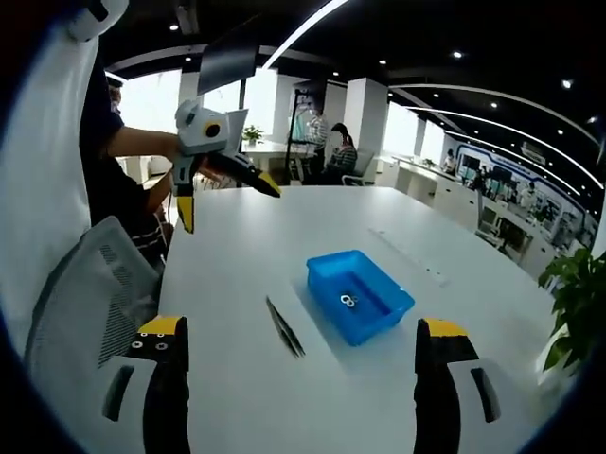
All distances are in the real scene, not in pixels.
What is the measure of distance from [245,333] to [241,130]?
0.85 m

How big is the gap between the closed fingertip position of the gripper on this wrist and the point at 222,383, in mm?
171

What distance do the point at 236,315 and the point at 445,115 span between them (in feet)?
22.00

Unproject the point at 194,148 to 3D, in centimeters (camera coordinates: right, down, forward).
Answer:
(-15.8, -12.0, 24.0)

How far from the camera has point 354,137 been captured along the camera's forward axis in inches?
155.88

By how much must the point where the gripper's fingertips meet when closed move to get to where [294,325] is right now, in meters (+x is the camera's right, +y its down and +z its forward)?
(-0.018, 0.082, 0.155)

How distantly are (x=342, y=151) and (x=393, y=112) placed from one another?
357.7 centimetres

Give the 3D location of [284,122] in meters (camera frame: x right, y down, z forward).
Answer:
(-0.436, -2.417, 3.968)

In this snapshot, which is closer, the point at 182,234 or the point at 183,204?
the point at 183,204

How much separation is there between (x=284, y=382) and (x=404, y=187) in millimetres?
3416

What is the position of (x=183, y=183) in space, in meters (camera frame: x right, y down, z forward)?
(-0.168, -0.067, 0.236)

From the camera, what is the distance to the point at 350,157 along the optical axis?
2.22 meters

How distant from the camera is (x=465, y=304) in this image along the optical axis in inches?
12.87

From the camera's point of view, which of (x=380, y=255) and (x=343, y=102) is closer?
(x=380, y=255)

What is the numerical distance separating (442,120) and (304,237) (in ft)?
22.90

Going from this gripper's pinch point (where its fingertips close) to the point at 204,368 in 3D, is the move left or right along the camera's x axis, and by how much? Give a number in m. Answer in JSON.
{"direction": "left", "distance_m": 0.133}

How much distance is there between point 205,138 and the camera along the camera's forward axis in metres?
0.24

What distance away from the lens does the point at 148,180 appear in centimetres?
327.9

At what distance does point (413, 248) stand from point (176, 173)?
60.2 centimetres

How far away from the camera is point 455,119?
3.96m

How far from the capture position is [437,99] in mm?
3303

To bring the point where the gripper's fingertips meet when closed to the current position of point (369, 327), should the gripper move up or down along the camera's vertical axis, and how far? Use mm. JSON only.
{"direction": "down", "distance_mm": 64}

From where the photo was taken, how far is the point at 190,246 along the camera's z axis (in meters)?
0.42

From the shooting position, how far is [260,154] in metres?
2.24

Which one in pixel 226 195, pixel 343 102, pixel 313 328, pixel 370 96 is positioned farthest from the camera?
pixel 343 102

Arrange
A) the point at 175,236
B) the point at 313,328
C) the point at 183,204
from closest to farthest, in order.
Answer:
the point at 183,204 → the point at 313,328 → the point at 175,236

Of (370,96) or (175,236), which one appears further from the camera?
(370,96)
